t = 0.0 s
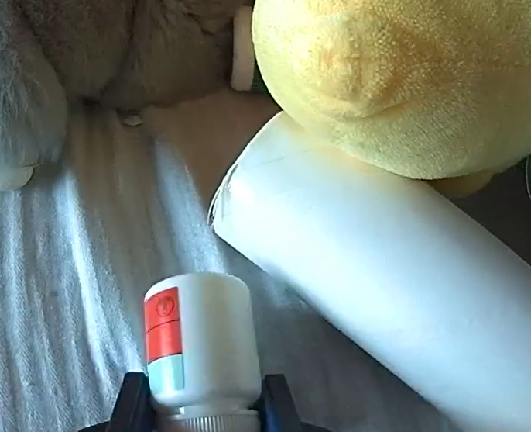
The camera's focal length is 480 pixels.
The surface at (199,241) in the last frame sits 5.7 in from the camera.
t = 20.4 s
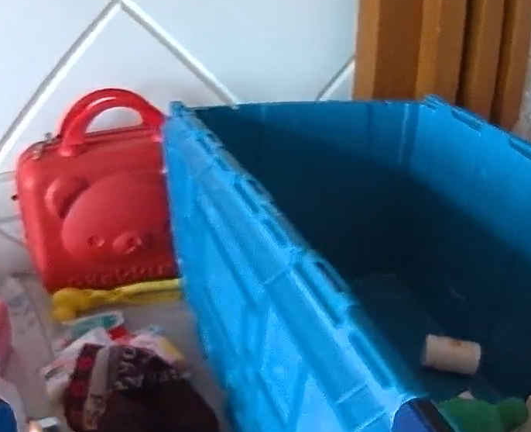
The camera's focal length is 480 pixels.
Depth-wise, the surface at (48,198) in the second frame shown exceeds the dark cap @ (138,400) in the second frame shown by 5.2 in.
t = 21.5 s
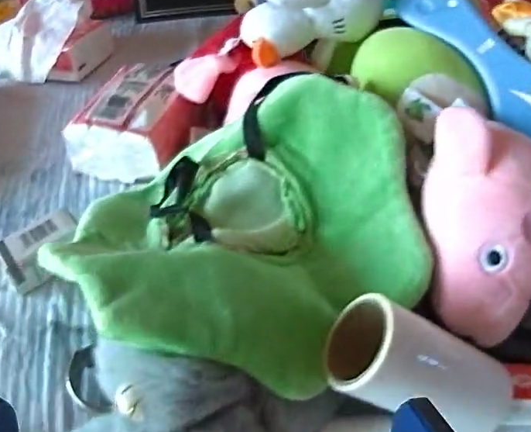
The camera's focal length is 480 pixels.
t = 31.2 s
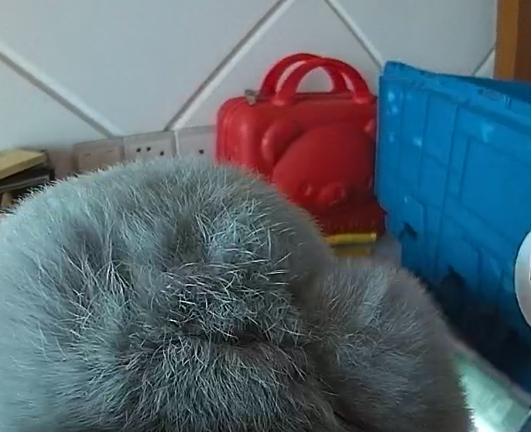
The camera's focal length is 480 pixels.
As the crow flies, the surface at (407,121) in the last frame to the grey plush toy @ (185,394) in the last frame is 22.1 in.
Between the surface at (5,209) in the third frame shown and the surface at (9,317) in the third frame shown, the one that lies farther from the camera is the surface at (5,209) in the third frame shown.
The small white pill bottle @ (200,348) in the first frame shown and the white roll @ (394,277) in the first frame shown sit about 1.9 in from each other.
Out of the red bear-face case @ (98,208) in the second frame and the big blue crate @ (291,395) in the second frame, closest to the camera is the big blue crate.
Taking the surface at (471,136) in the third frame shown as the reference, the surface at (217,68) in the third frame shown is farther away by 6.0 in.
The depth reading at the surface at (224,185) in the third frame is 10.8 in.
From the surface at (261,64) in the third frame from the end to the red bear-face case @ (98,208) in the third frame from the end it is 16.3 in.
